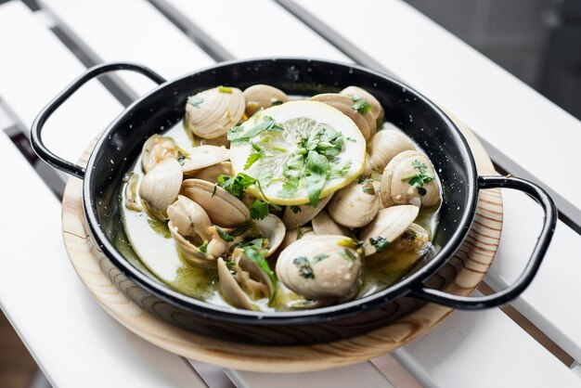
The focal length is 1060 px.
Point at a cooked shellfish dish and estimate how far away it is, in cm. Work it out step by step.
Position in the image: (279, 199)
Edges: (123, 204), (441, 196)
Size in the image = √((441 − 123)² + (204 − 196)²) = 318 px
Physical size ≈ 16.1 cm
Distance from the camera = focal length × physical size / size in the image = 1060 × 16.1 / 318 = 53.7 cm
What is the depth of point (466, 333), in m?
0.533
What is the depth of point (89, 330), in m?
0.538
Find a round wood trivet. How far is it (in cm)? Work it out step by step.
Position in the image: (281, 355)
Edges: (99, 300), (482, 278)
Size in the image = √((482 − 99)² + (300 − 278)²) = 384 px
Physical size ≈ 18.6 cm
Distance from the camera = focal length × physical size / size in the image = 1060 × 18.6 / 384 = 51.3 cm
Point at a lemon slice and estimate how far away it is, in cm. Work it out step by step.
Position in the image: (298, 151)
Edges: (230, 154), (365, 148)
Size in the image = √((365 − 230)² + (154 − 148)²) = 135 px
Physical size ≈ 7.0 cm
Distance from the camera = focal length × physical size / size in the image = 1060 × 7.0 / 135 = 55.0 cm
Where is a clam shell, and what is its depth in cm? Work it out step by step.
Position in the image: (216, 202)
Edges: (184, 181), (246, 222)
Size in the image = √((246 − 184)² + (222 − 181)²) = 74 px
Physical size ≈ 3.8 cm
Distance from the camera = focal length × physical size / size in the image = 1060 × 3.8 / 74 = 54.4 cm
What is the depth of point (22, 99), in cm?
67.7
